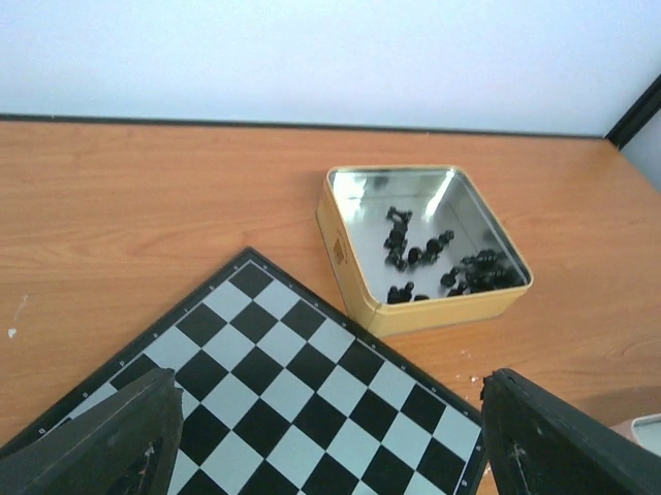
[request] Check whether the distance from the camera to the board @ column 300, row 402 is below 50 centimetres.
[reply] Yes
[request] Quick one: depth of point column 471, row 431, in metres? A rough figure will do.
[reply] 0.33 metres
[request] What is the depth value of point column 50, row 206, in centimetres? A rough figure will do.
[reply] 41 centimetres
